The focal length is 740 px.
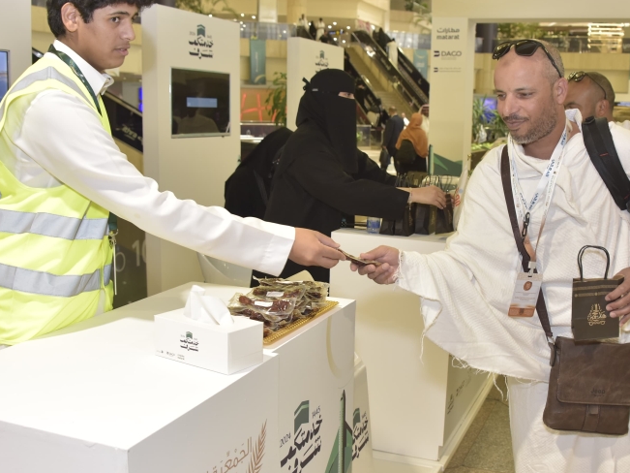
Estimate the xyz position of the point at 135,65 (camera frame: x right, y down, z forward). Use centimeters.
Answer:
(-371, -356, 1576)

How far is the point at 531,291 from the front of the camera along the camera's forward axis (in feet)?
6.71

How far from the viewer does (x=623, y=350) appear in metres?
2.00

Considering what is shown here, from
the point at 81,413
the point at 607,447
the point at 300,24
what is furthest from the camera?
the point at 300,24

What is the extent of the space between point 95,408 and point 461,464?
2.55m

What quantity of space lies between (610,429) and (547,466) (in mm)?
231

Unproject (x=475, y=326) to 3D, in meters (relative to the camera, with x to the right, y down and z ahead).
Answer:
(0.47, 0.26, 2.13)

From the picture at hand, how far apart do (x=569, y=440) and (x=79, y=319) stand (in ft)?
4.58

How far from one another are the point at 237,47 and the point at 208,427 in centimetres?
545

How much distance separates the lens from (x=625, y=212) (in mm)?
2105

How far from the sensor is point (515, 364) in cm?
211

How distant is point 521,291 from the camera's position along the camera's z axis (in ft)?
6.72

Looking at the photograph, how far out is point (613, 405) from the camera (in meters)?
2.00

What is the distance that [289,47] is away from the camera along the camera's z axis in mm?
7608

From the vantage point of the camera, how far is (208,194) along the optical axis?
20.8ft

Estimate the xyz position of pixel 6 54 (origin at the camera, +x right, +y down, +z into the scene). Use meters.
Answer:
(-1.69, -1.00, 4.21)

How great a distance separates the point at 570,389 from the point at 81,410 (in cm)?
130

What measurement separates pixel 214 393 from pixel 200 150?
4.82m

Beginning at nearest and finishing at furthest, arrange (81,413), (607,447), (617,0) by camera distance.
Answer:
(81,413)
(607,447)
(617,0)

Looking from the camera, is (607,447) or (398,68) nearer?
(607,447)

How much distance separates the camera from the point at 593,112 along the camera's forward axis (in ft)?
10.9

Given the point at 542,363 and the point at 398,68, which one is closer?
the point at 542,363

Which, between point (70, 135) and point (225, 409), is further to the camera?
point (70, 135)
